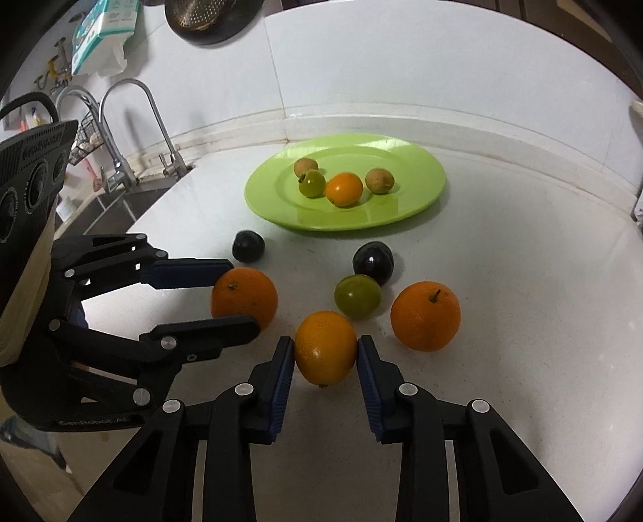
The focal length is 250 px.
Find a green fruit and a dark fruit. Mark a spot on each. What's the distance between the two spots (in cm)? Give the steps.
Green fruit: pixel (358, 294), depth: about 13.7 cm
Dark fruit: pixel (373, 258), depth: about 15.1 cm
Offset across the image: about 2.4 cm
Depth offset = 15.1 - 13.7 = 1.4 cm
Distance = sqrt(offset across the image^2 + depth offset^2) = sqrt(2.4^2 + 1.4^2) = 2.8 cm
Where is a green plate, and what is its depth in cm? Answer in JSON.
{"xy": [273, 196], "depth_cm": 23.7}
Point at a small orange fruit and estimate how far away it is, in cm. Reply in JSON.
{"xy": [425, 314], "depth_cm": 11.3}
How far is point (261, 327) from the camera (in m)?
0.131
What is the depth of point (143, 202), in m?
0.374
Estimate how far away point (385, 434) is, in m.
0.064
